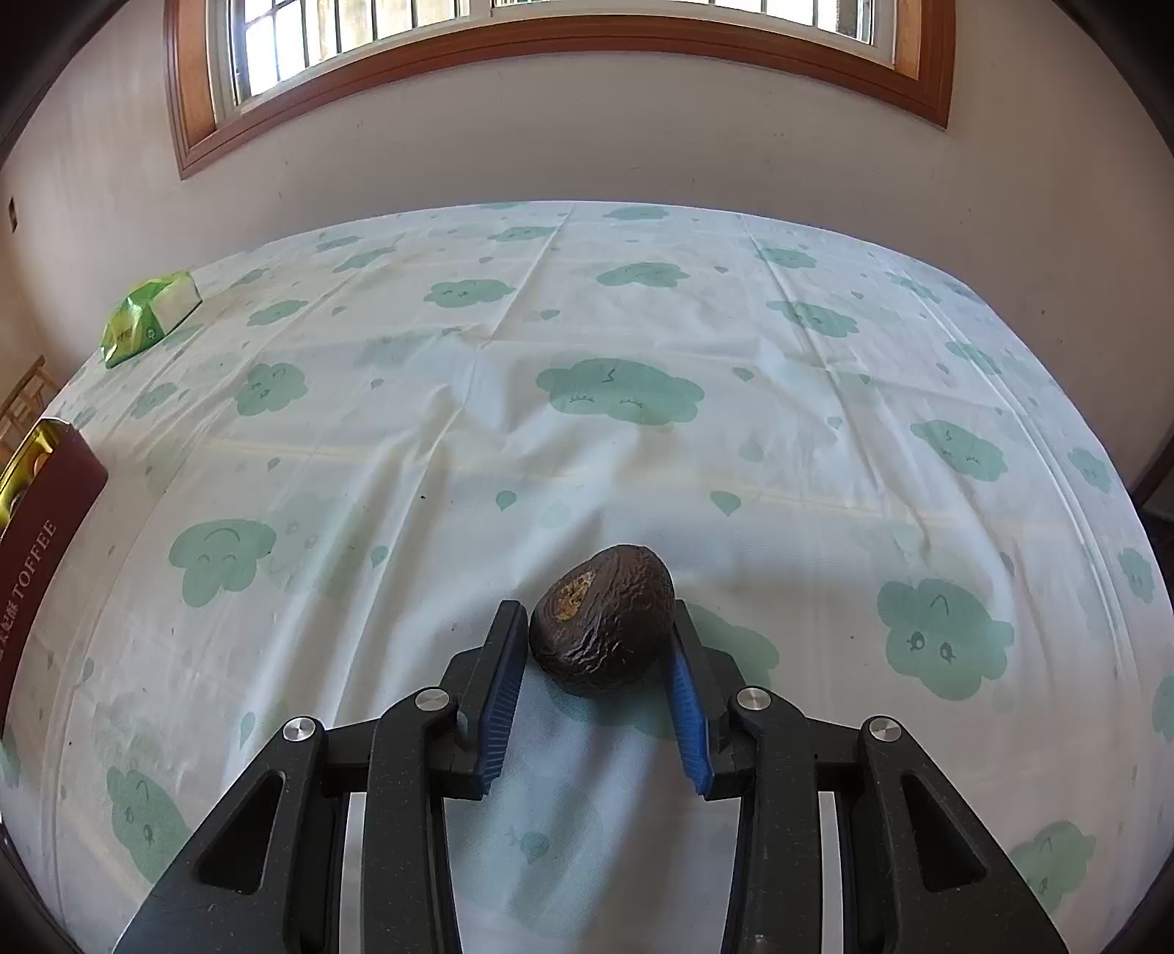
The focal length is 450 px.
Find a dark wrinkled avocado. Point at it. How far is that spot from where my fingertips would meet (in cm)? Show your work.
Where the fingertips would meet: pixel (593, 621), depth ≈ 12.9 cm
Dark wrinkled avocado: pixel (602, 627), depth ≈ 9.8 cm
Forward = object depth − fingertip depth = 9.8 − 12.9 = -3.1 cm
Right of the fingertips ≈ 0.2 cm
Down from the fingertips ≈ -0.7 cm
Total distance = √(forward² + right² + down²) = √((-3.1)² + 0.2² + (-0.7)²) = 3.2 cm
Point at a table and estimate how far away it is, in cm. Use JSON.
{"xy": [660, 309], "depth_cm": 25.1}
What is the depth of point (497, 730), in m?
0.08
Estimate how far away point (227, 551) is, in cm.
14.2
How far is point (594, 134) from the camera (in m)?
0.52
